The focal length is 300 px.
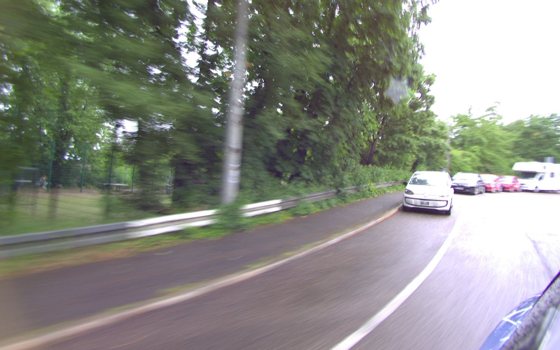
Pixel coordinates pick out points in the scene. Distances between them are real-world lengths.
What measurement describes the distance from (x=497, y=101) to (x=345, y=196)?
41.0m

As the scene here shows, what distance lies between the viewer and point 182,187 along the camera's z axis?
7897 millimetres

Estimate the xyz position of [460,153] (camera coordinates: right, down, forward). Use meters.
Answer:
(17.96, -2.08, 29.85)

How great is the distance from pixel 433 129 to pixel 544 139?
78.4 ft

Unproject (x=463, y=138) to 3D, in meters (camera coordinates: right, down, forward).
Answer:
(19.82, -3.82, 32.46)

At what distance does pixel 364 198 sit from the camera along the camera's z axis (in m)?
13.0

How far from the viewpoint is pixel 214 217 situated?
21.1 ft

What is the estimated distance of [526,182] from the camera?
30036 mm

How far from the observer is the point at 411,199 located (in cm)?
1183

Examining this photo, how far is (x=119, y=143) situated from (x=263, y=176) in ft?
18.9

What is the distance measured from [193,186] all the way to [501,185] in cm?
2696

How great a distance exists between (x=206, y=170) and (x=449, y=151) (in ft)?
89.5

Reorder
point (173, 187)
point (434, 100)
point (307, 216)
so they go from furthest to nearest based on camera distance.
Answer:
point (434, 100) → point (307, 216) → point (173, 187)

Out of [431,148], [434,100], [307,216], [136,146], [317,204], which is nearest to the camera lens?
[136,146]

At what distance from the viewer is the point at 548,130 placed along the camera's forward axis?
4003 centimetres

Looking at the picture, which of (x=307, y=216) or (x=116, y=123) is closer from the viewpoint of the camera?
(x=116, y=123)

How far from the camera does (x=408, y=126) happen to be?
23.2 m

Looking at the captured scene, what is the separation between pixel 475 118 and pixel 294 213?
33.0 meters

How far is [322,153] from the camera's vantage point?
12531mm

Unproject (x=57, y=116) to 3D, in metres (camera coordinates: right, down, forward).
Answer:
(-7.36, -1.86, 9.65)

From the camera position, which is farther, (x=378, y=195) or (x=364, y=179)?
(x=378, y=195)

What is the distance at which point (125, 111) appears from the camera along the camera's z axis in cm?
574

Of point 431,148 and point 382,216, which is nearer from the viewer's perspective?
point 382,216
